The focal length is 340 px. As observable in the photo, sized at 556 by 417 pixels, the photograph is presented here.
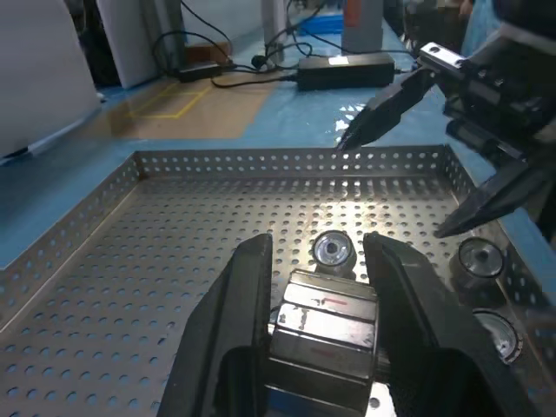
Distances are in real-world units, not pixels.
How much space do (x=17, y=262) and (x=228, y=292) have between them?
0.964 ft

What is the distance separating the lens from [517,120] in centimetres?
18.3

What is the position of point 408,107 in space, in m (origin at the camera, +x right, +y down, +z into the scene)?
(0.084, -0.065, 0.214)

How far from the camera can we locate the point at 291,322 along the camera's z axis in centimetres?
8.7

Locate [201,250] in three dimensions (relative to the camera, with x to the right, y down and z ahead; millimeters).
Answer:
(-74, 41, 333)

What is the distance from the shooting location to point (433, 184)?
0.39 meters

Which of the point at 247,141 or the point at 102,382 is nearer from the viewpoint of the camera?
the point at 102,382

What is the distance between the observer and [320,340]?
8.2 cm

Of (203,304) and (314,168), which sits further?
(314,168)

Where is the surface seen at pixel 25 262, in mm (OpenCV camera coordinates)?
(-216, 46, 288)

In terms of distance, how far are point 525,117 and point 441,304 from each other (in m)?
0.16

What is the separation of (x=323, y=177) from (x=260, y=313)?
0.37 meters

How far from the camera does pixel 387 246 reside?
0.301ft

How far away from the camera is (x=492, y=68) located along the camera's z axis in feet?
0.59

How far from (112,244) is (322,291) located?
1.039 ft

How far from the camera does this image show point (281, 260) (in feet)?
1.03

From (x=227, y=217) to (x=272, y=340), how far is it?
296mm

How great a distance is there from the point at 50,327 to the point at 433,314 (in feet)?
0.98

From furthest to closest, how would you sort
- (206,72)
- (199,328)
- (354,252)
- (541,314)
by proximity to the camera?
(206,72) > (354,252) > (541,314) > (199,328)

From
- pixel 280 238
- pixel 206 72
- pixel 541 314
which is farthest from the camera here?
pixel 206 72

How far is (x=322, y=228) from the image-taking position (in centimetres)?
34.6

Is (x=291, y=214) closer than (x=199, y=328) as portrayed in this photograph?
No

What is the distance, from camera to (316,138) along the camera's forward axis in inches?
20.20
